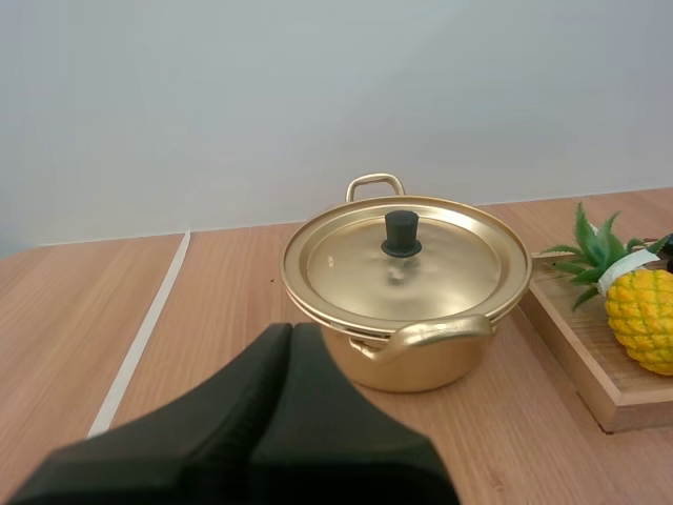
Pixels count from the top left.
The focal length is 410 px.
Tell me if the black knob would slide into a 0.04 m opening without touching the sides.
Yes.
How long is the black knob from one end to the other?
Approximately 0.032 m.
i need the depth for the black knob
The camera is 0.274 m from the black knob.
